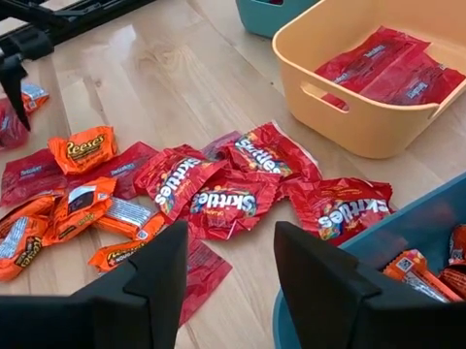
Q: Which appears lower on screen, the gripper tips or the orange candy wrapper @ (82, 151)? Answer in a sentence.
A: The gripper tips are lower in the frame.
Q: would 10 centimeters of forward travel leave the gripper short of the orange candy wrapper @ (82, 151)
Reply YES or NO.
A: YES
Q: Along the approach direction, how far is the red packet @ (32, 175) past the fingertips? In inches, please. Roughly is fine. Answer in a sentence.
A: In the gripper's forward direction, the gap from the tips to the red packet @ (32, 175) measures 9 inches.
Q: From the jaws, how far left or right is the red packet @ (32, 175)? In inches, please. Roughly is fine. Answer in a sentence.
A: The lateral shift required before the jaws line up with the red packet @ (32, 175) is 8 inches to the left.
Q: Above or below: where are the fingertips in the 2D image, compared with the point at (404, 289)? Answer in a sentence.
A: In the 2D image, the fingertips are above the point at (404, 289).
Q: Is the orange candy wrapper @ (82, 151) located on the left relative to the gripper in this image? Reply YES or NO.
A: YES
